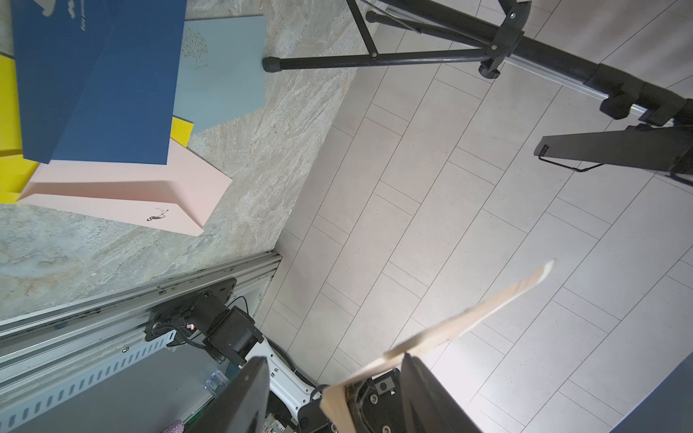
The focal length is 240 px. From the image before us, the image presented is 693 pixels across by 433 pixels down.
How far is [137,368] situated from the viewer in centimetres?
44.4

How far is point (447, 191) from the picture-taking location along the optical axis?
626 millimetres

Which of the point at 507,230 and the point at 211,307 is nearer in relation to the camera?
the point at 211,307

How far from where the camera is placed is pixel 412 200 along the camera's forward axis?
2.146 feet

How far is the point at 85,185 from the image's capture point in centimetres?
23.9

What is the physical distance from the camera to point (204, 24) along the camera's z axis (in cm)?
25.9

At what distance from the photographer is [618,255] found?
0.534 metres

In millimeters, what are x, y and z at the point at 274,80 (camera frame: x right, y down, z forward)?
(-98, -218, 382)

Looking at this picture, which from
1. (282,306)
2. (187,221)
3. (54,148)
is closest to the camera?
(54,148)

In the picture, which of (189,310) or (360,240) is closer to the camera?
(189,310)

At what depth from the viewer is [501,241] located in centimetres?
60.0

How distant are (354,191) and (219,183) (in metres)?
0.390

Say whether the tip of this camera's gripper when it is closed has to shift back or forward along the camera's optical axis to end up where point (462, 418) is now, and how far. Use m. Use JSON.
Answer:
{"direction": "back", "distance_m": 0.033}

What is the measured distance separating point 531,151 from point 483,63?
0.367 meters

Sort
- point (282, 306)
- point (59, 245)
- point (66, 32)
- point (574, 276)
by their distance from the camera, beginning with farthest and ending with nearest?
point (282, 306), point (574, 276), point (59, 245), point (66, 32)

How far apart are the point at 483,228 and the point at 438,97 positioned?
0.331m

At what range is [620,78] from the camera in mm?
265

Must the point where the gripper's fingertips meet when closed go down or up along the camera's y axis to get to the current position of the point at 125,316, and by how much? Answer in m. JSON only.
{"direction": "down", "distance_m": 0.075}

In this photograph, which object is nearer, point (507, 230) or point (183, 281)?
point (183, 281)

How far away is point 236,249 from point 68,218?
30.6 centimetres

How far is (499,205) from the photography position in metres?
0.595

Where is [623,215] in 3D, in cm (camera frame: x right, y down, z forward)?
(62.7, -2.5, 52.6)

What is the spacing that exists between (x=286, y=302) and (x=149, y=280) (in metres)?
0.467

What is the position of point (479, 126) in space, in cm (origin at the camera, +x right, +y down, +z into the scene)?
(35.0, -23.3, 59.3)

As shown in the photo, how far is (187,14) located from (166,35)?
0.032 meters

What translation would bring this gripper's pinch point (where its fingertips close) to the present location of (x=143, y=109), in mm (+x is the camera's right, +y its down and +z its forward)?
(-196, -164, 151)

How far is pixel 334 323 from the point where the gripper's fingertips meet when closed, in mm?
697
